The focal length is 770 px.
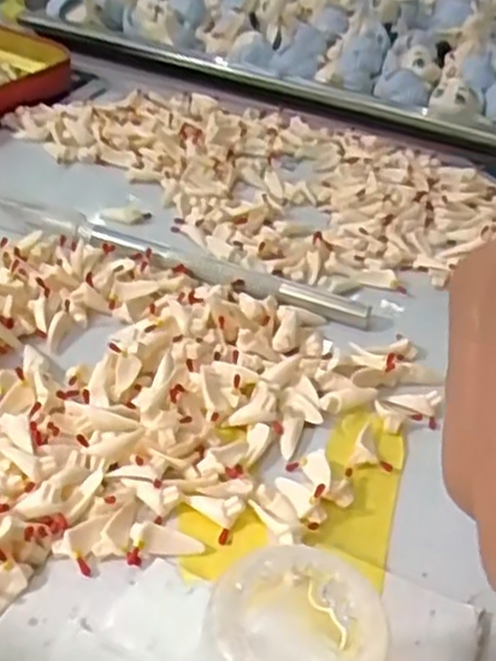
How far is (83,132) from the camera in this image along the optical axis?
13.04 inches

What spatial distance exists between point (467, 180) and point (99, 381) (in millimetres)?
192

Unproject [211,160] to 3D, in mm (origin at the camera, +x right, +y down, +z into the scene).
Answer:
(-15, -68, 316)

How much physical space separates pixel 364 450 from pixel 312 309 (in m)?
0.065

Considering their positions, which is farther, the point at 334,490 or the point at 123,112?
the point at 123,112

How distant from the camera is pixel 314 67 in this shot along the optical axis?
393 millimetres

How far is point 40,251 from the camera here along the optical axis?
249mm

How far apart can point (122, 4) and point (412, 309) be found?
0.907 feet

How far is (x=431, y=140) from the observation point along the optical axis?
1.177ft

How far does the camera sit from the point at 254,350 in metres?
0.222

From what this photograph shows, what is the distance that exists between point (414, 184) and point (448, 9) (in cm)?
14.3

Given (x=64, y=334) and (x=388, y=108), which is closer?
(x=64, y=334)

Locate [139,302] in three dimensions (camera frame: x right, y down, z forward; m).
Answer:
(-0.034, -0.008, 0.238)

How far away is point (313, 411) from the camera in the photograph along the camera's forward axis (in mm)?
206

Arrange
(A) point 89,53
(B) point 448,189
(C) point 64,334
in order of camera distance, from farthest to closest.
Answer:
1. (A) point 89,53
2. (B) point 448,189
3. (C) point 64,334

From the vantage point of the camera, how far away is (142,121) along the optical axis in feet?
1.092

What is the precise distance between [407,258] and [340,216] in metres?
0.034

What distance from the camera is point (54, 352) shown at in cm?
22.2

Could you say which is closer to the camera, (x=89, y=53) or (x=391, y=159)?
(x=391, y=159)

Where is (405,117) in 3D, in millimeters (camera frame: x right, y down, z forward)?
(70, -94, 352)

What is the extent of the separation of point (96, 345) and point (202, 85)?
209mm

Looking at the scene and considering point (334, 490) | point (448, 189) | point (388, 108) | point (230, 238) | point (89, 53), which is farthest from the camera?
point (89, 53)

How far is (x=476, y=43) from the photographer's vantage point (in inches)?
15.97
